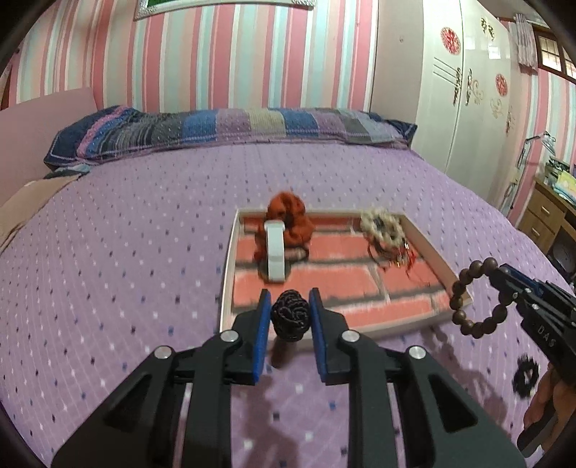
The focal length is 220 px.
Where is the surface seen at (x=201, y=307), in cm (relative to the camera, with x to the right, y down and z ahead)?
(-10.6, 8.6, 24.4)

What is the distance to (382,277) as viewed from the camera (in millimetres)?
304

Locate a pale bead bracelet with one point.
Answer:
[382, 228]

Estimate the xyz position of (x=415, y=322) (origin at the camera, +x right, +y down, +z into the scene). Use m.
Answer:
(0.142, 0.096, 0.206)

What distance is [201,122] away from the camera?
88.3cm

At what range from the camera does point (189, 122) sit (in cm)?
88.1

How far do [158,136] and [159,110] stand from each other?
707 millimetres

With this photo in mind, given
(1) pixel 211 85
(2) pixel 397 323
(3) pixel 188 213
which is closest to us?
(2) pixel 397 323

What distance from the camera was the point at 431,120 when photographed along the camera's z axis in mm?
1051

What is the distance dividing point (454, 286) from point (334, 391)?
179 mm

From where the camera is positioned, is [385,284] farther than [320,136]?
No

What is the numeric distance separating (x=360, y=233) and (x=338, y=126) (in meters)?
0.866

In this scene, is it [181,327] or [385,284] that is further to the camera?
[385,284]

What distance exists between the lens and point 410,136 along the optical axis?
110.5cm

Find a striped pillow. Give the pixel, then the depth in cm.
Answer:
(223, 129), 89.9 cm

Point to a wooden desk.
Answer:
(547, 212)

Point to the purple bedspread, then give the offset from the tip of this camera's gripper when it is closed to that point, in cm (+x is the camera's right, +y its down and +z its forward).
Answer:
[126, 252], offset (-27.9, -0.7, 17.8)

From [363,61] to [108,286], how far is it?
1.979m

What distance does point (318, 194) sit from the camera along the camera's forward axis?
518mm

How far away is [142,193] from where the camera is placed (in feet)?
1.610

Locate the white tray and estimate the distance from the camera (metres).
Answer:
(226, 284), 0.243 metres

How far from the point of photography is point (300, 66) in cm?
126.9

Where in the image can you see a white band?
(275, 252)
